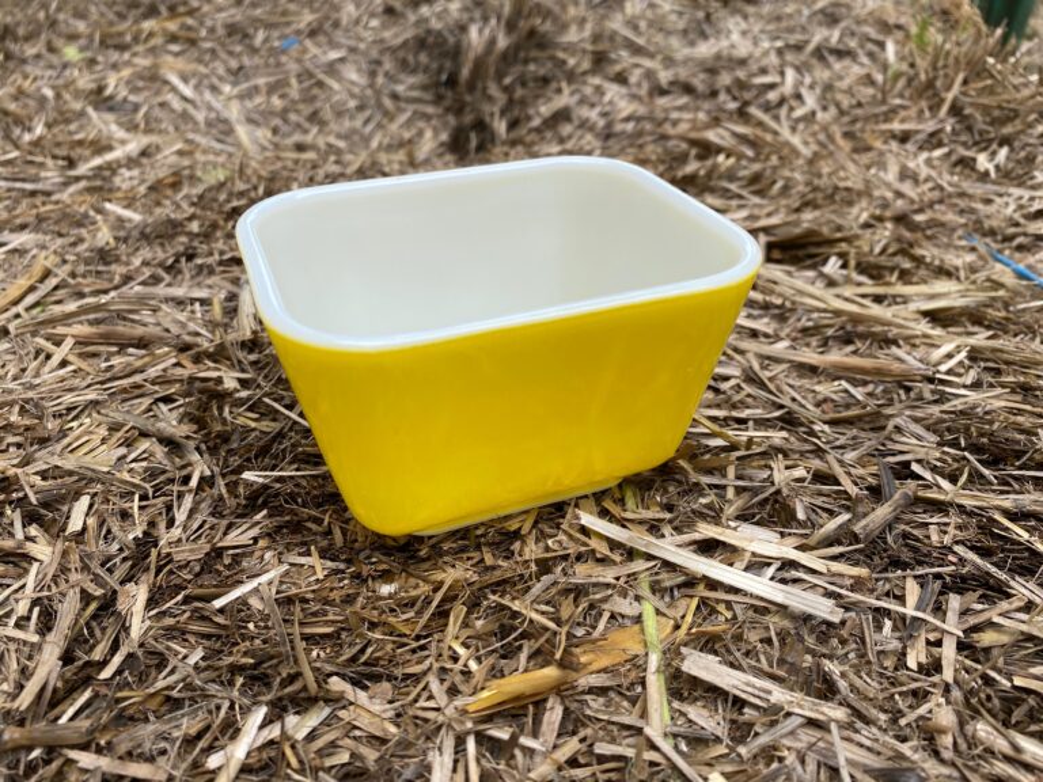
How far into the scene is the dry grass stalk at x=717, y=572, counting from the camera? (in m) 0.290 m.
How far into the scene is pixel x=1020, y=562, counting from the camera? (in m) 0.295 m.
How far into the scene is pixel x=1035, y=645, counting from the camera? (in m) 0.276 m.
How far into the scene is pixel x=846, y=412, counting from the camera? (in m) 0.342 m.
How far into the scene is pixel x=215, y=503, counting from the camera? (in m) 0.305 m.
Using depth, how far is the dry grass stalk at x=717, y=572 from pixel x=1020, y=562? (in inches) 2.8 in.
